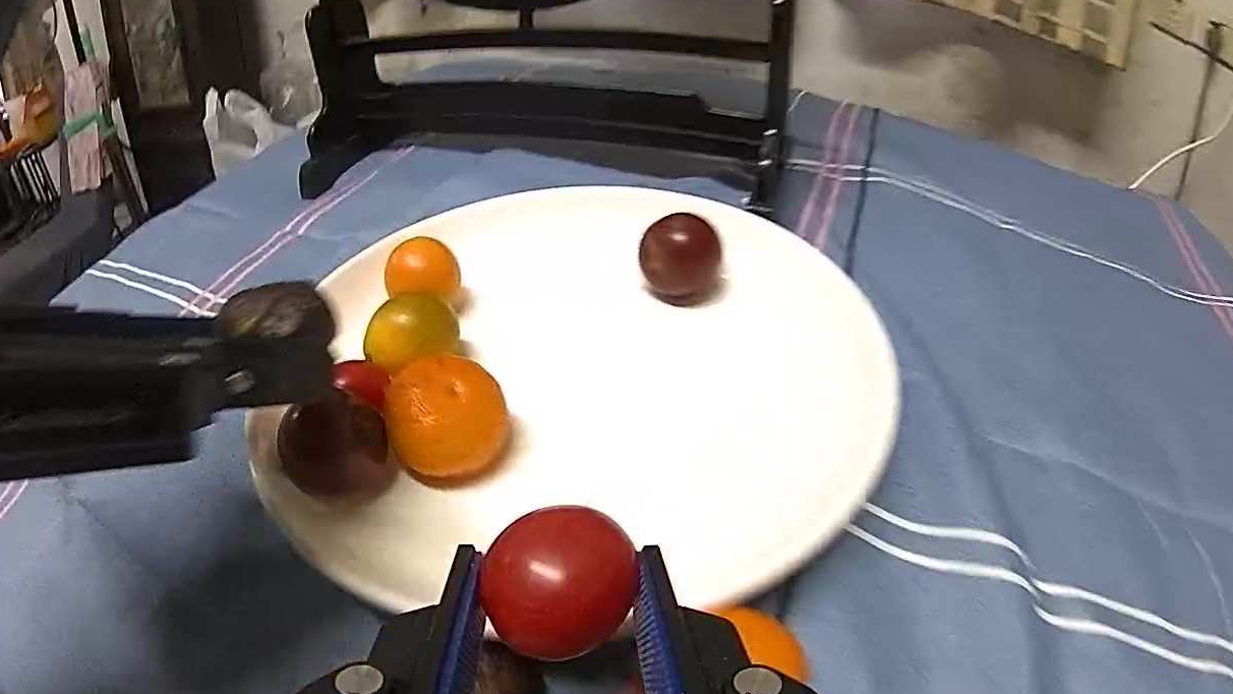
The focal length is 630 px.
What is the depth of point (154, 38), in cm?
117.7
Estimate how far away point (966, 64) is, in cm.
72.9
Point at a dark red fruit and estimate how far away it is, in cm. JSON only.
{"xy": [678, 252], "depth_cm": 27.4}
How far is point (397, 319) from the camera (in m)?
0.246
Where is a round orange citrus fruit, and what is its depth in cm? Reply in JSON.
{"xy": [417, 266], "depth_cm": 28.0}
